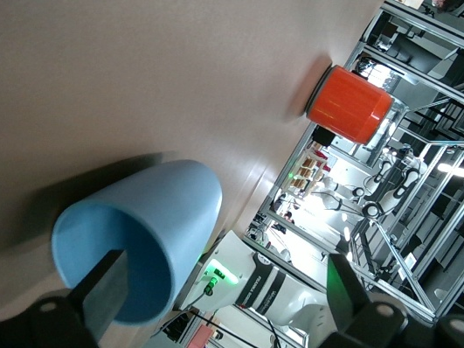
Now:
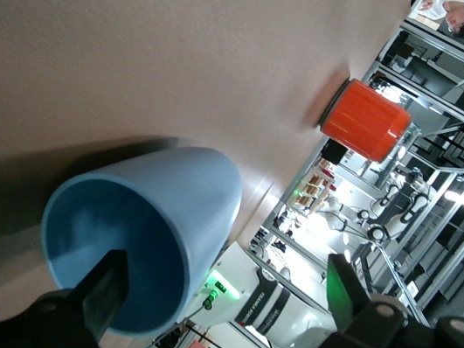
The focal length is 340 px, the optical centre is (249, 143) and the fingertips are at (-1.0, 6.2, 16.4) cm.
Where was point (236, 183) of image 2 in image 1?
[214, 191]
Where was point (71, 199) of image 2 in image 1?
[73, 221]
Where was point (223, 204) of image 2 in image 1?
[202, 212]
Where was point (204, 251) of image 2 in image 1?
[186, 254]
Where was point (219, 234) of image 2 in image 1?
[200, 237]
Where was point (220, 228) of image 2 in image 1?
[200, 233]
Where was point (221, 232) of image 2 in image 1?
[201, 235]
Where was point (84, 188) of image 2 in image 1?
[82, 211]
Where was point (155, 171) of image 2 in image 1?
[141, 191]
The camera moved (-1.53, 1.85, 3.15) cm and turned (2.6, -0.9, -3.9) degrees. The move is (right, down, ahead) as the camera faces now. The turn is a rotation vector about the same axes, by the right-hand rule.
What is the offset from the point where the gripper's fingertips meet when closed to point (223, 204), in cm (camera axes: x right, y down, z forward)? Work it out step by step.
Match in image 1: (202, 212)
Lens distortion: small
With the camera's turn undone = (202, 212) rotated by (-2.6, 0.9, 3.9) degrees = (202, 225)
Disparity in x = 202 − 223 = -21 px
Pixels from centre = 202 − 249 = -47 px
Depth = (focal length × move right − pixels from centre × move ahead) / disparity = (340 × (-1.53) − (-47) × 3.15) / (-21) = (-520.2 − (-148.05)) / (-21) = -372.15 / (-21) = 17.7 cm
Right of the camera = (x − centre x) × depth / focal length = (223 − 249) × 17.7 / 340 = -1.4 cm
Down from the camera = (y − centre y) × depth / focal length = (204 − 143) × 17.7 / 340 = 3.2 cm
Offset = (right, down, depth) − fingertips = (-1.4, 3.2, 17.7) − (-1.0, 6.2, 16.4) = (-0.4, -3.0, 1.3) cm
Between the fingers? no
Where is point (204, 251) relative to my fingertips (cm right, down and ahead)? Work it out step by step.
Match in image 1: (186, 254)
Lens distortion: small
With the camera's turn undone = (186, 254) rotated by (-2.6, 0.9, 3.9) degrees = (183, 267)
Disparity in x = 183 − 204 = -21 px
Pixels from centre = 183 − 249 = -66 px
Depth = (focal length × move right − pixels from centre × move ahead) / disparity = (340 × (-1.53) − (-66) × 3.15) / (-21) = (-520.2 − (-207.9)) / (-21) = -312.3 / (-21) = 14.9 cm
Right of the camera = (x − centre x) × depth / focal length = (204 − 249) × 14.9 / 340 = -2.0 cm
Down from the camera = (y − centre y) × depth / focal length = (251 − 143) × 14.9 / 340 = 4.7 cm
Offset = (right, down, depth) − fingertips = (-2.0, 4.7, 14.9) − (-1.0, 6.2, 16.4) = (-1.0, -1.5, -1.5) cm
Between the fingers? maybe
